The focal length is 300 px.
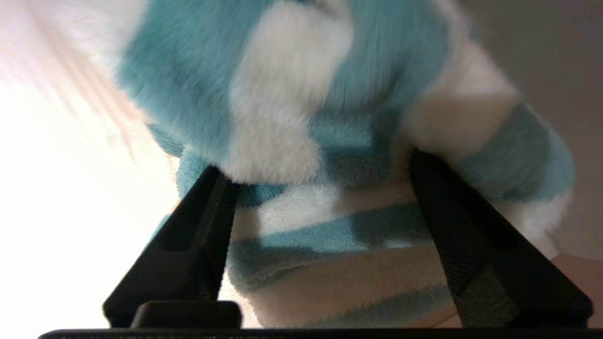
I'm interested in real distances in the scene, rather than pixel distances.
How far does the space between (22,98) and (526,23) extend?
0.306 m

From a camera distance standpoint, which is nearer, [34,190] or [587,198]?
[587,198]

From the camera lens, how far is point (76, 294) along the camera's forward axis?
0.634 feet

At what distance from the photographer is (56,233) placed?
19.8 cm

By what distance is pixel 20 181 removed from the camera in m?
0.201

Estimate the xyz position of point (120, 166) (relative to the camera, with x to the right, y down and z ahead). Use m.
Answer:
(-0.121, -0.003, 0.203)

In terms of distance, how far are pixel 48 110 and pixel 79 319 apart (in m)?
0.141

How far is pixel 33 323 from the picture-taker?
0.191 m

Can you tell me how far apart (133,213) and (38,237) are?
6.3 centimetres

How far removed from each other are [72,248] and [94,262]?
0.69 inches

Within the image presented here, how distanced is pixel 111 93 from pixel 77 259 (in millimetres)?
113

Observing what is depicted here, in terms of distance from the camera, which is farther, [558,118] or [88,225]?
[88,225]

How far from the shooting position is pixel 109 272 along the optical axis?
0.195 meters

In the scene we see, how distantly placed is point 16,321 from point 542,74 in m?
0.333

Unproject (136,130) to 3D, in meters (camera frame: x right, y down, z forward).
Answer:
(-0.112, -0.028, 0.207)

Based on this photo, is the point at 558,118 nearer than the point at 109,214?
Yes

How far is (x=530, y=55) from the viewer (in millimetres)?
148

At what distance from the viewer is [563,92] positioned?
144mm

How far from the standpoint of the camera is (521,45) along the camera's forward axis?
0.151 m

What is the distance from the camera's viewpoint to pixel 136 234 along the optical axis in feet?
0.650

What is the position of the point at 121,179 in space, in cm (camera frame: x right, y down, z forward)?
(-12.0, 0.6, 20.3)
